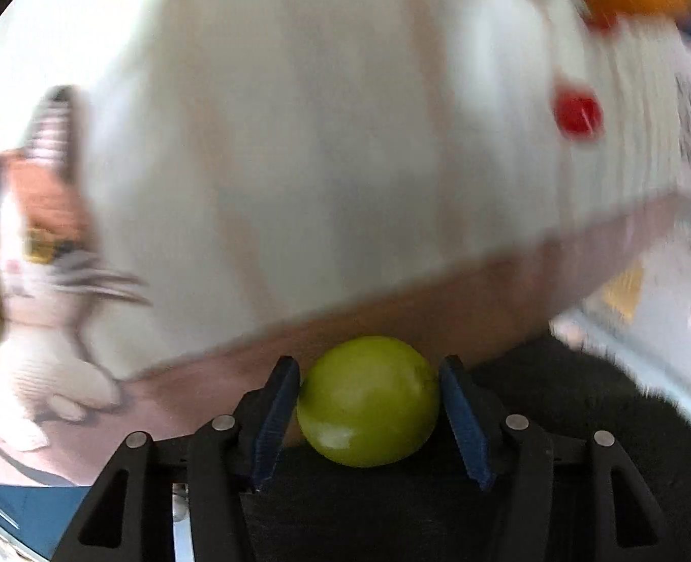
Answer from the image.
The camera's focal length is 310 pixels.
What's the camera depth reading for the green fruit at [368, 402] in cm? 10.0 centimeters, roughly.
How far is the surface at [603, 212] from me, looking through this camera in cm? Around 15.4 centimeters.
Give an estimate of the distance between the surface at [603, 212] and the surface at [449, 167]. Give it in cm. Around 13.8 centimeters, point to point.
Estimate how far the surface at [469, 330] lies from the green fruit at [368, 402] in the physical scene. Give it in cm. Best guess: 7.6 centimeters.
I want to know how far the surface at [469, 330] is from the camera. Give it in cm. The depth is 15.0 centimeters.
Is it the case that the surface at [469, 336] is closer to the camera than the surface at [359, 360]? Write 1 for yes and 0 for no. 0
